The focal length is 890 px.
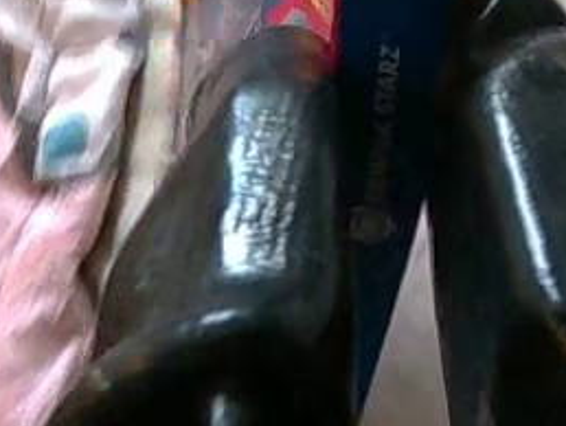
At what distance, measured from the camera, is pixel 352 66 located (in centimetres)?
7.8

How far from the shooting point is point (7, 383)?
0.314m

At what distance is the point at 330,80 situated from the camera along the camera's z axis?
0.075 metres

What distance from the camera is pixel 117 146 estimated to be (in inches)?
14.43

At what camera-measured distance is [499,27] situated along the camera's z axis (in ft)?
0.254

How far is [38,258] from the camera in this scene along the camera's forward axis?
346 millimetres

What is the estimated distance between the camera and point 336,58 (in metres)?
0.078

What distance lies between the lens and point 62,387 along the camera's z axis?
0.984 feet

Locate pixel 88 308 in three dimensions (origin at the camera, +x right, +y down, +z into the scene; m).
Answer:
(-0.070, 0.034, 0.327)

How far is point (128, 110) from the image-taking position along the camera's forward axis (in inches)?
15.12

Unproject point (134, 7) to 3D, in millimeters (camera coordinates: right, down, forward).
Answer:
(-72, -99, 420)
